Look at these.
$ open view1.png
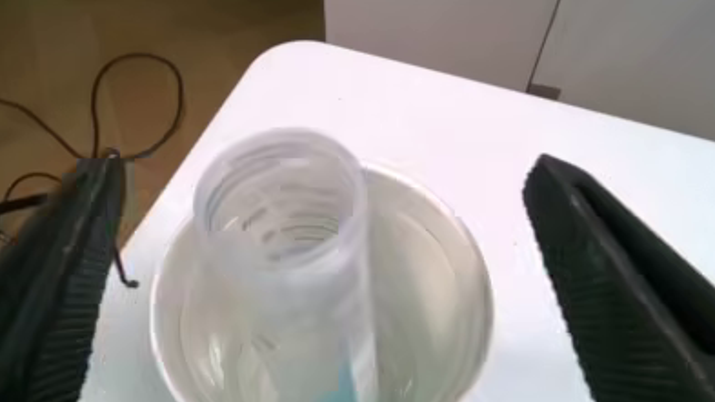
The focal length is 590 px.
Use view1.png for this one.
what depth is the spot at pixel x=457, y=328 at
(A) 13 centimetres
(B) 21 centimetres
(A)
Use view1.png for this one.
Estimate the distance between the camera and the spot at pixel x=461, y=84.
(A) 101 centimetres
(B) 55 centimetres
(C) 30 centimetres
(C)
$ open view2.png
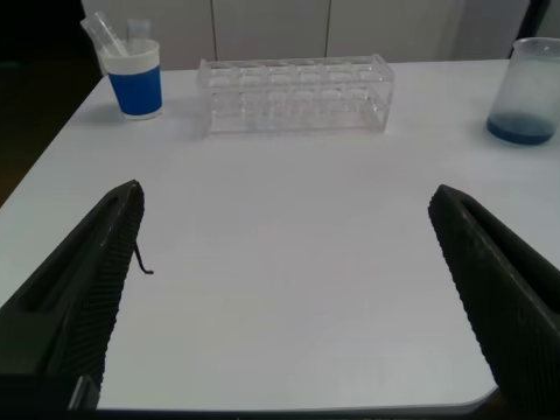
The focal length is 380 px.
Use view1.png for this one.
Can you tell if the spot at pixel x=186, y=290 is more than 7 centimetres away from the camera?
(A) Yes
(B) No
(A)
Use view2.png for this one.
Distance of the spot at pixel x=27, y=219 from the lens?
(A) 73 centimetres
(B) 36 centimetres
(B)
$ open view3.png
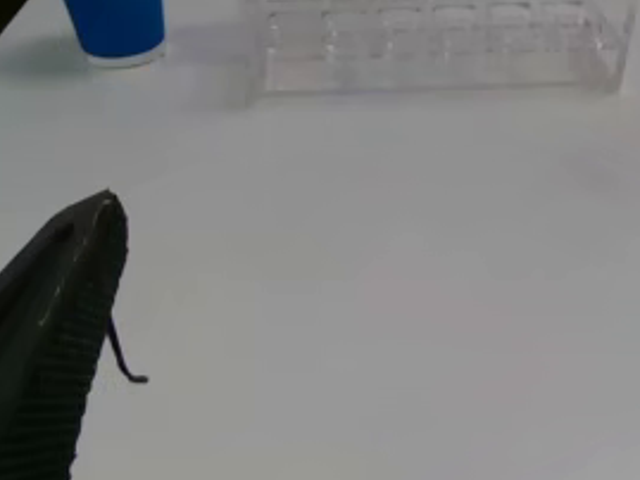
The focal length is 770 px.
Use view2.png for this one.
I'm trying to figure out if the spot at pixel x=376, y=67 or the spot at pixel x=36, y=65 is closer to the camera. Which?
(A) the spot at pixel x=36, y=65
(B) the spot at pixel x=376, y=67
(B)
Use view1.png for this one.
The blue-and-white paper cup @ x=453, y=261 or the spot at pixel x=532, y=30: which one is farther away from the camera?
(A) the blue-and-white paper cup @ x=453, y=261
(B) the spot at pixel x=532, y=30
(B)
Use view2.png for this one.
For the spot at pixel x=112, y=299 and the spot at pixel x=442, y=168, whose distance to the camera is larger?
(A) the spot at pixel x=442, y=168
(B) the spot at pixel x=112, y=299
(A)
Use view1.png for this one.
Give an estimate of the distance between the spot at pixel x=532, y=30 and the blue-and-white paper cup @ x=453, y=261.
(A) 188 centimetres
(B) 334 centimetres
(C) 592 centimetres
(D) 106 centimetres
(D)
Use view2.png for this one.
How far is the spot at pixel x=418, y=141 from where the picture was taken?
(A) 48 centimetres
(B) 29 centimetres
(A)
